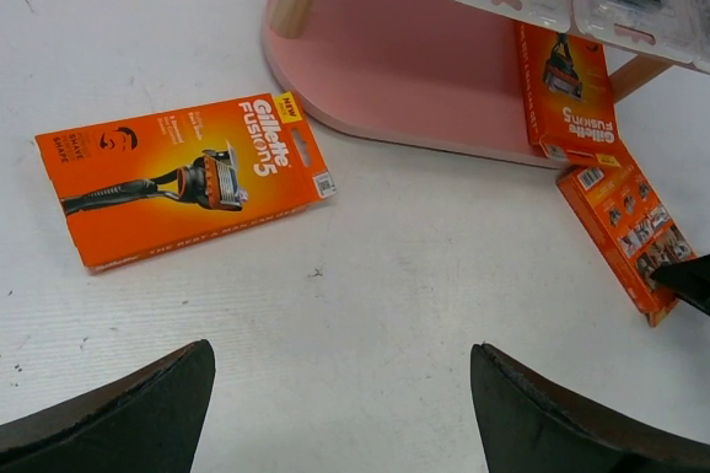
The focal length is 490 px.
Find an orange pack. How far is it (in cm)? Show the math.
Location: (148, 186)
Edges: (62, 205), (311, 132)
Size in pixels = √((311 - 62)² + (205 - 132)²) = 259 px
Actual size ≈ 19.6 cm
Distance = focal length × actual size / size in pixels = 490 × 19.6 / 259 = 37.1 cm
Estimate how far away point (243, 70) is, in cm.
42.1
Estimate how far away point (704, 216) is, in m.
0.61
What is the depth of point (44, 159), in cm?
33.5
